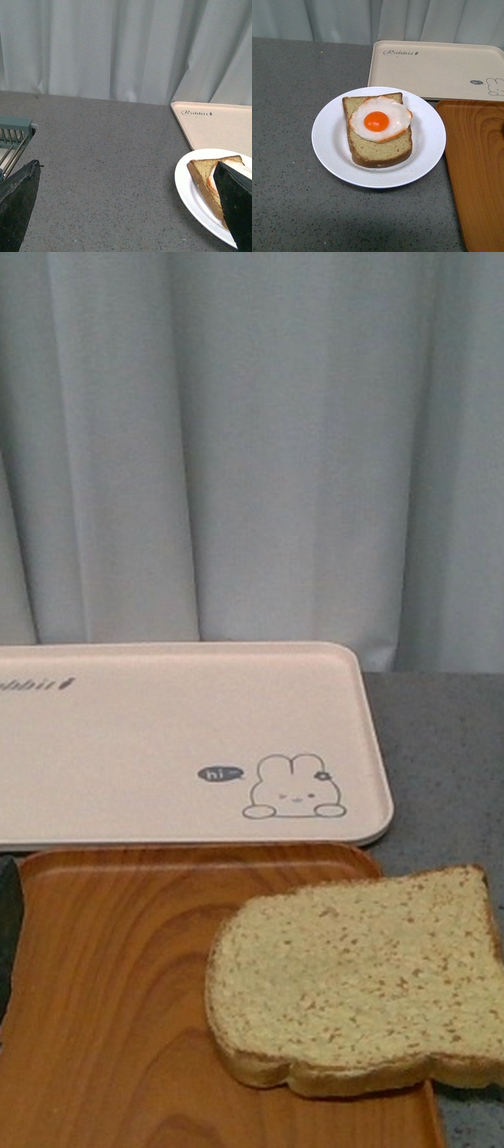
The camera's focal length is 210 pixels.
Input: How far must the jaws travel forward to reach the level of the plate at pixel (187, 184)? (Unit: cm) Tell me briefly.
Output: Roughly 20.1cm ahead of the tips.
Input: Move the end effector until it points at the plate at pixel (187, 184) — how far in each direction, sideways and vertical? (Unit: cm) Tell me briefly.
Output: 13.9cm to the right and 21.0cm down, roughly.
